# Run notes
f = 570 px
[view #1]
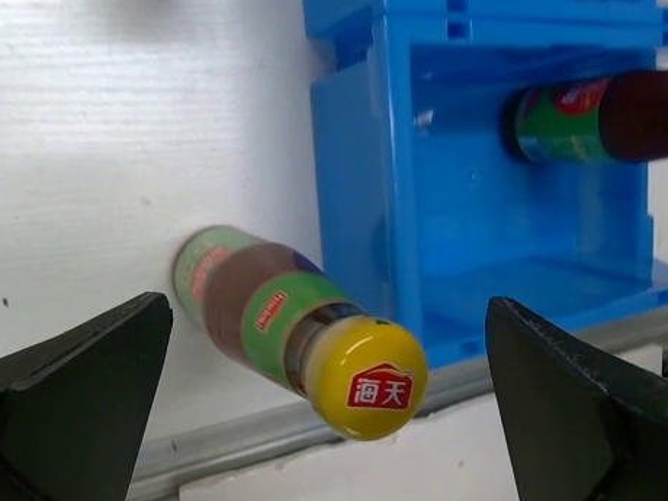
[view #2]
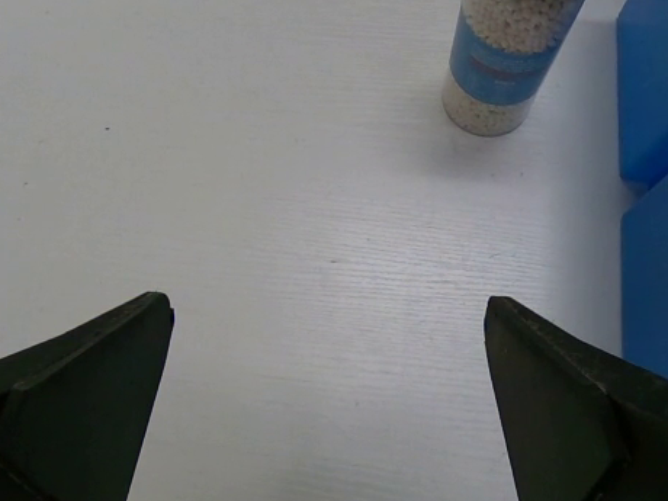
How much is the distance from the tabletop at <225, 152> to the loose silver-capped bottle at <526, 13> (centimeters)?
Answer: 20.6 cm
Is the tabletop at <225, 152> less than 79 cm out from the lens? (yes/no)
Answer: yes
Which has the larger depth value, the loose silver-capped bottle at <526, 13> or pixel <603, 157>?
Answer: pixel <603, 157>
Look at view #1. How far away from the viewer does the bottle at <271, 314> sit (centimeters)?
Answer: 18.5 cm
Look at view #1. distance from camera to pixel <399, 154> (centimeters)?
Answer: 23.3 cm
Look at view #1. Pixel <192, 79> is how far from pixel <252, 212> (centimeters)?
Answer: 7.9 cm
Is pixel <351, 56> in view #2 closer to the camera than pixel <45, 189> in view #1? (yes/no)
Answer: no
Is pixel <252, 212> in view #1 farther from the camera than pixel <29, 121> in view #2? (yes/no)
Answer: no
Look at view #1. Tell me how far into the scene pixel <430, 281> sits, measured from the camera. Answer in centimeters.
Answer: 37.2 cm
